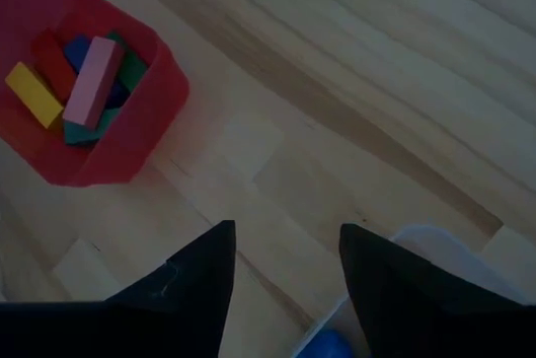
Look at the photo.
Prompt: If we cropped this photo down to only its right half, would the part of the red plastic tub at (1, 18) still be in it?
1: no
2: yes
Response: 1

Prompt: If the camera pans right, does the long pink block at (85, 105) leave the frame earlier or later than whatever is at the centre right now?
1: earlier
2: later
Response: 1

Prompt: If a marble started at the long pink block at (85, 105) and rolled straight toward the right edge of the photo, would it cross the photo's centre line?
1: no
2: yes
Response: 2

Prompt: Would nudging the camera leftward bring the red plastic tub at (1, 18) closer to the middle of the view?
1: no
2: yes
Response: 2

